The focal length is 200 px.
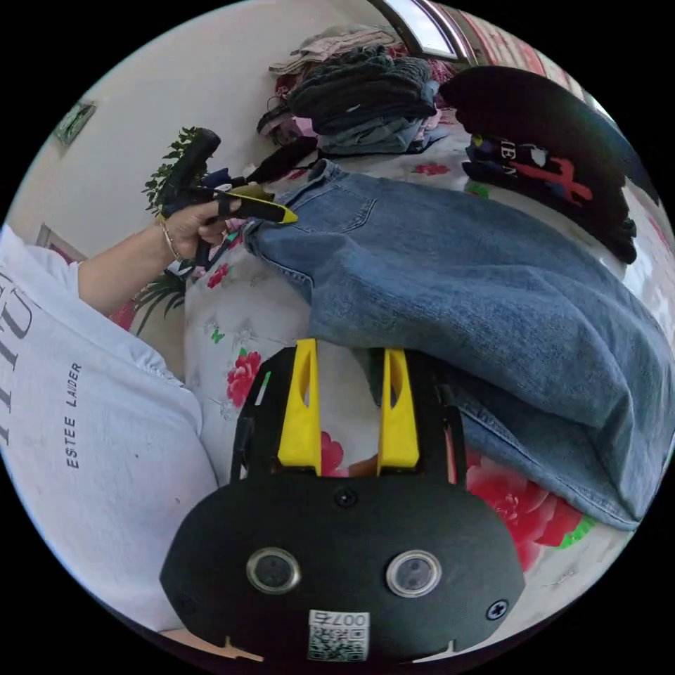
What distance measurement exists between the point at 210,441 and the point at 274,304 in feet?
1.029

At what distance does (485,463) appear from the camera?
0.152 metres

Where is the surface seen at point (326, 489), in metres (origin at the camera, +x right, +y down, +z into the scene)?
(-0.002, 0.040, 0.047)

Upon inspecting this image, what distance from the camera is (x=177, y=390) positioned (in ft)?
1.116

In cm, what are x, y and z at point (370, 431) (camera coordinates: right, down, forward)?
(4.5, 10.3, 22.2)

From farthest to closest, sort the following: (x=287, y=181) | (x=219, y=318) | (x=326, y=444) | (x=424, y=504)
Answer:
1. (x=287, y=181)
2. (x=219, y=318)
3. (x=326, y=444)
4. (x=424, y=504)

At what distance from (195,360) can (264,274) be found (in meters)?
0.289

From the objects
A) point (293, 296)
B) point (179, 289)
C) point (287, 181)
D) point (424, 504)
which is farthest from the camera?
point (179, 289)

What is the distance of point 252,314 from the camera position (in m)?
0.416

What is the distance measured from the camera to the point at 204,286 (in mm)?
609

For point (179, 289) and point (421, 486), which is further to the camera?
point (179, 289)

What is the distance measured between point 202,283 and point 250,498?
2.630ft

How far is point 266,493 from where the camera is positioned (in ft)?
0.148

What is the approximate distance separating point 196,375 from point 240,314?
7.55 inches

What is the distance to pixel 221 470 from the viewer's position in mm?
293

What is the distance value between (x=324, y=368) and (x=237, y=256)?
554mm

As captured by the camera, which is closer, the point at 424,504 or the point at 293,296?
the point at 424,504

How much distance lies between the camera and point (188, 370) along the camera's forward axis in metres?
0.448

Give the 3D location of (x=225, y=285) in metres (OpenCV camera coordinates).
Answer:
(-0.329, -0.181, 0.533)

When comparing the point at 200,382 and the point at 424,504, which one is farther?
the point at 200,382

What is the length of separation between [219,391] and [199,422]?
93mm

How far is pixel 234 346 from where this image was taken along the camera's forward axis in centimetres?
40.1

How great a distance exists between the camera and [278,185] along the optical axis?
763 mm
